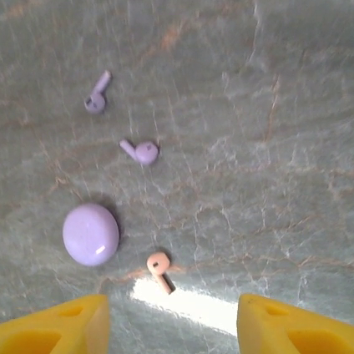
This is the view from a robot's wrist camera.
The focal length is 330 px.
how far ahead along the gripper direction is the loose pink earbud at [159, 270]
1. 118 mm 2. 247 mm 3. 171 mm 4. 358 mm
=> 1.
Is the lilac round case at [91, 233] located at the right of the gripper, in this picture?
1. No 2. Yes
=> 1.
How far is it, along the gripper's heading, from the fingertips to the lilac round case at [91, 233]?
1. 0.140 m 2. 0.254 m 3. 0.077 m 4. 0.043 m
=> 1.
